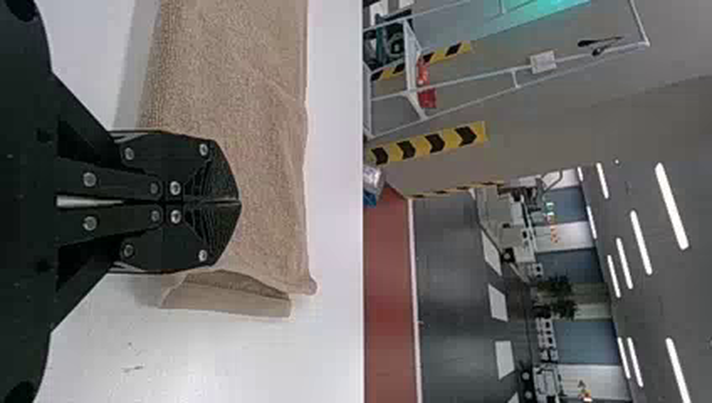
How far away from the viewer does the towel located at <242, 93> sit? about 0.30 metres
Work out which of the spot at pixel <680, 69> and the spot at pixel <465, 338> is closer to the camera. the spot at pixel <680, 69>
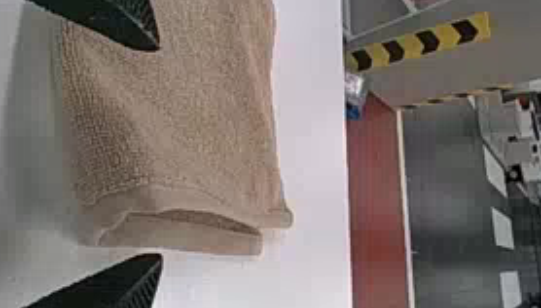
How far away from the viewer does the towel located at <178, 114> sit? about 0.26 metres
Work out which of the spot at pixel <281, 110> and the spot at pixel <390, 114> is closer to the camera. the spot at pixel <281, 110>
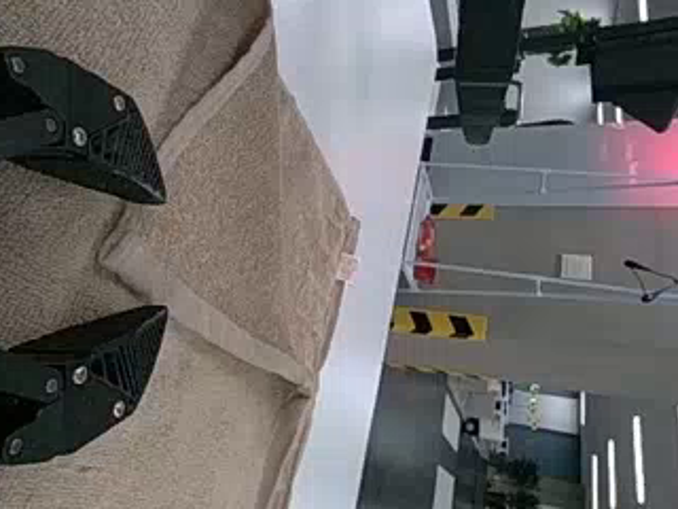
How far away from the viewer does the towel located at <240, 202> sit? about 0.25 metres
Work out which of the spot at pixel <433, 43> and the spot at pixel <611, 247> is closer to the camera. the spot at pixel <433, 43>
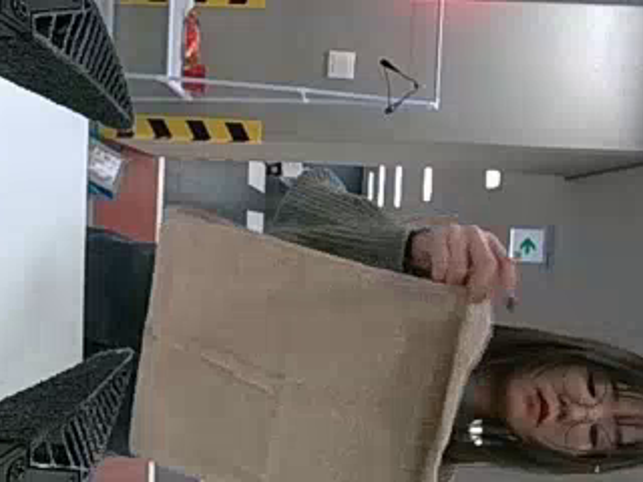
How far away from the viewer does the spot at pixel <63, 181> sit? about 0.48 metres
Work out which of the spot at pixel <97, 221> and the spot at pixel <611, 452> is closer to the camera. the spot at pixel <611, 452>
